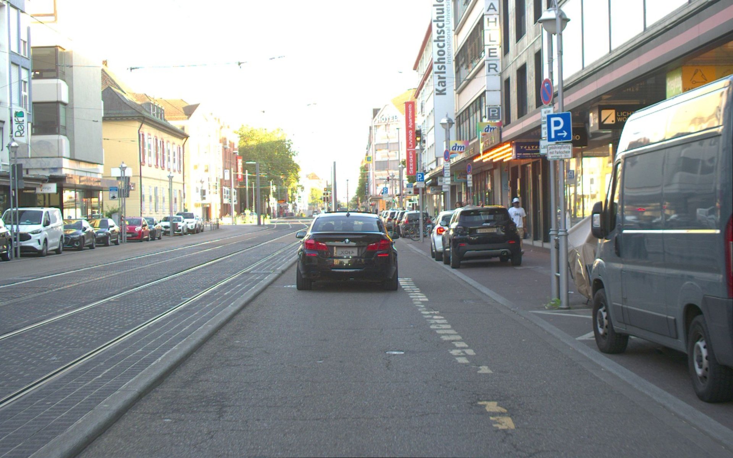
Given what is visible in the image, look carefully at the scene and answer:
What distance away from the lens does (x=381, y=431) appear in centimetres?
899

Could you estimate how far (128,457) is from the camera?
26.2ft

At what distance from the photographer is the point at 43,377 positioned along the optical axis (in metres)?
11.5

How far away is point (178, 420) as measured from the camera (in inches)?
373

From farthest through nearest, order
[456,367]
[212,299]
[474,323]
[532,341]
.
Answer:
[212,299] → [474,323] → [532,341] → [456,367]

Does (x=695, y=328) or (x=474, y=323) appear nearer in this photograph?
(x=695, y=328)

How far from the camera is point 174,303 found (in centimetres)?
2017

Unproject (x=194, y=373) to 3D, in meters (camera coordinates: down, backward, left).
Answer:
(1.37, -12.06, 1.57)

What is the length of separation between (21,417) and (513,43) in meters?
46.0

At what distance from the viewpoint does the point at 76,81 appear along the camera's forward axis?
254ft

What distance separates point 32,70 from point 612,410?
5942 cm

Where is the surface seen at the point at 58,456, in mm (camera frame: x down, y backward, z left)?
(1348, -7646, 1788)

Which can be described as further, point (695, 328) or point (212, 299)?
point (212, 299)

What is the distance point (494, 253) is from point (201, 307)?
14.8 metres

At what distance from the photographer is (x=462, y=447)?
8291 millimetres

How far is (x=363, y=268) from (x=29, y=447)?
15.2m

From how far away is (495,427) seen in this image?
9114 mm

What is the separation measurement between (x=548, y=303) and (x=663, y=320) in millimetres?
9187

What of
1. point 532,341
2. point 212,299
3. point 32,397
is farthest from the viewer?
point 212,299

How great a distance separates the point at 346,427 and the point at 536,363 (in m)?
4.13

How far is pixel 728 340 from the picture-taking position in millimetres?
9353

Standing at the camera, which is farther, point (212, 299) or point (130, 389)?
point (212, 299)

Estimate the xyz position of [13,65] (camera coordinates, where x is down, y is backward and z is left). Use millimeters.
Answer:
(-7617, -63167, 16932)
